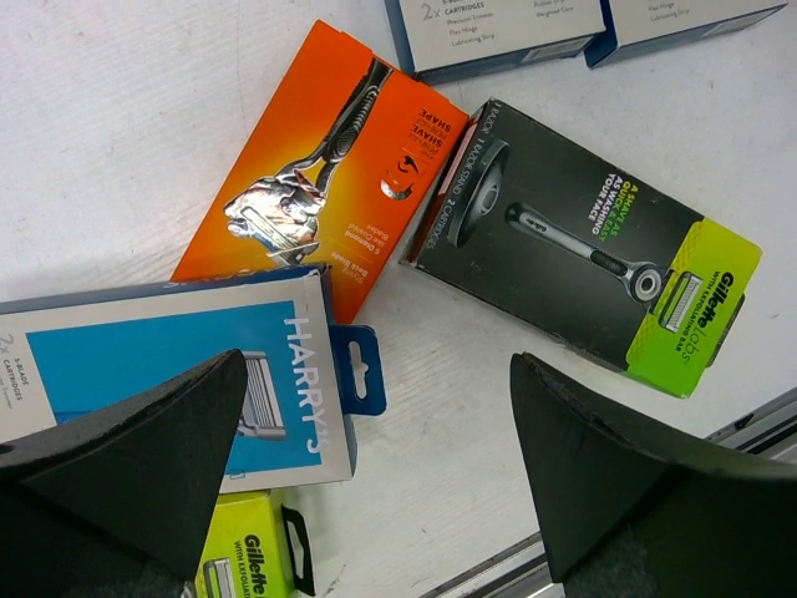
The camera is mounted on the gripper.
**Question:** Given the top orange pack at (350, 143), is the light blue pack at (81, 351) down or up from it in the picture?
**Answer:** Down.

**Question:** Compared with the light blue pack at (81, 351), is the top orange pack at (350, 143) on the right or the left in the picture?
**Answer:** Right.

